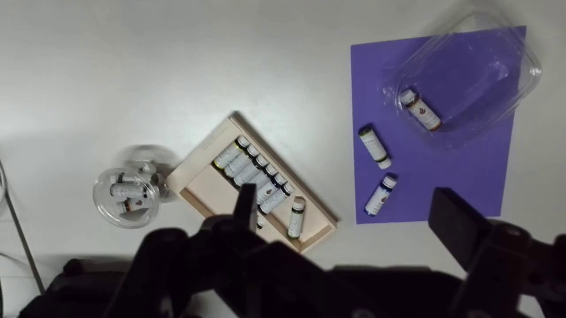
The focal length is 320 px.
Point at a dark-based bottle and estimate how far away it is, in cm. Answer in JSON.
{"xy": [374, 147], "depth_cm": 55.3}
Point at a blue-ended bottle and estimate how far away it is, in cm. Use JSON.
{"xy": [380, 195], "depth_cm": 58.0}
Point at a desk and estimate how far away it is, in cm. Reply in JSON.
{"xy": [265, 57], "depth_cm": 53.4}
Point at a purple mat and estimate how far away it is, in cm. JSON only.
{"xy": [464, 176], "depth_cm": 58.0}
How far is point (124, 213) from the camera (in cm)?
61.5
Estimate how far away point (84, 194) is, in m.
0.651
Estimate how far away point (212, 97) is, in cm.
56.3
